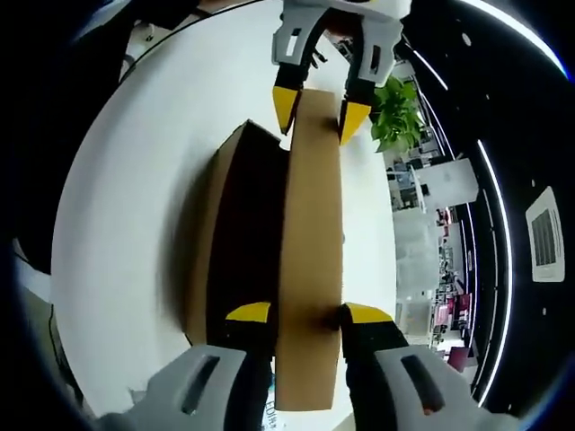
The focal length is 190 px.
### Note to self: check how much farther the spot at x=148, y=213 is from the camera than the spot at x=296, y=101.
0.034 m

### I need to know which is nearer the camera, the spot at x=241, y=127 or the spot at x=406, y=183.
The spot at x=241, y=127

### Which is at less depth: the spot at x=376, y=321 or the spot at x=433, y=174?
The spot at x=376, y=321

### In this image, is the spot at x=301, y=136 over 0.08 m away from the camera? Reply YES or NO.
YES

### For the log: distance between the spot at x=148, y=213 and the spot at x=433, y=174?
5.681 m

